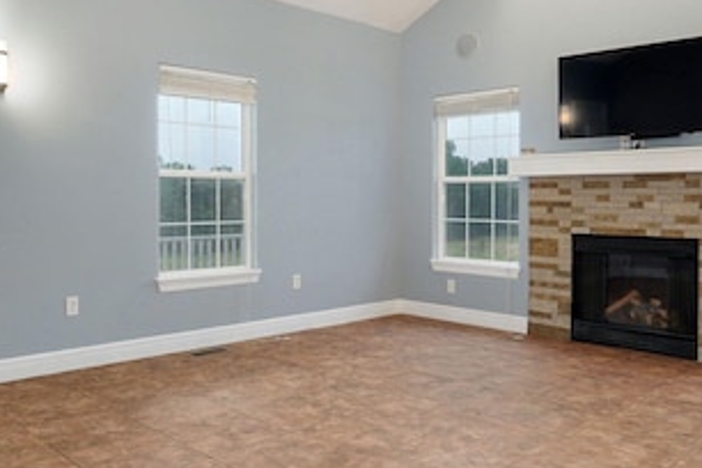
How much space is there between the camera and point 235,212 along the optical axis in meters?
5.58

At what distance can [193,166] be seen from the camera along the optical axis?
5.28 meters

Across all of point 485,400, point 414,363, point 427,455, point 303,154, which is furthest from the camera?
point 303,154

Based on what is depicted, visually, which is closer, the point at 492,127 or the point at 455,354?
the point at 455,354

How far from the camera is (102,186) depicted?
4.69m

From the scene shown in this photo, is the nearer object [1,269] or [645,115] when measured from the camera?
[1,269]

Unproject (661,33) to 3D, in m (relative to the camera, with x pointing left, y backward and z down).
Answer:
(-2.31, -5.18, -1.51)

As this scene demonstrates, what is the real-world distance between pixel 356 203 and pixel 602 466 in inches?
147

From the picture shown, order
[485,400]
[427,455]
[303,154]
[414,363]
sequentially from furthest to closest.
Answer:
[303,154] → [414,363] → [485,400] → [427,455]

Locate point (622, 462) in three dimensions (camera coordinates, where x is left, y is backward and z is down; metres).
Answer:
(-1.21, -3.18, 1.01)

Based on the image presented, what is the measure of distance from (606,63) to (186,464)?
420 cm

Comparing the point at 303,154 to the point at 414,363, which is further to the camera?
the point at 303,154

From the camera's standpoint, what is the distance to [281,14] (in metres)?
5.75

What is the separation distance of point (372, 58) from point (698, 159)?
3.01 m

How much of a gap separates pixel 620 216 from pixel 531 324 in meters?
1.17

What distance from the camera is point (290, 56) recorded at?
5.84 metres

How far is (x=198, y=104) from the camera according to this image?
5308 millimetres

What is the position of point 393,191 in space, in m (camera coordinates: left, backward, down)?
(-0.41, -6.82, -0.43)

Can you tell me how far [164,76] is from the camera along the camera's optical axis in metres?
5.02

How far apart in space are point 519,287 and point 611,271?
0.77 meters

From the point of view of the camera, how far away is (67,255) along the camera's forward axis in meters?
4.54

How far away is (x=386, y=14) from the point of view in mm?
6423

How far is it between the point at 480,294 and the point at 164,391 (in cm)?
314
